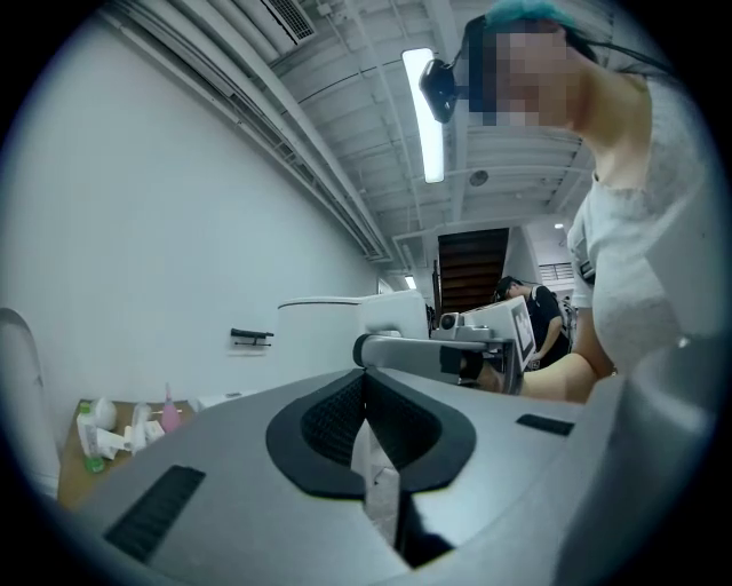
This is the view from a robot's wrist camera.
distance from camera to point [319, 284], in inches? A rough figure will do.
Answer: Maybe 80 in.
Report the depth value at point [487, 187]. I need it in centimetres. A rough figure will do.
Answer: Approximately 197 cm.
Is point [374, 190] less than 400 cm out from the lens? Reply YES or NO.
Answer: YES
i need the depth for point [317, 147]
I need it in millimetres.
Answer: 1277 mm or so.
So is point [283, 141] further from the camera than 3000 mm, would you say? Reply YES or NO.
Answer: NO
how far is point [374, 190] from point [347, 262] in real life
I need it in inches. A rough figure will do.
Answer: 46 in or so.
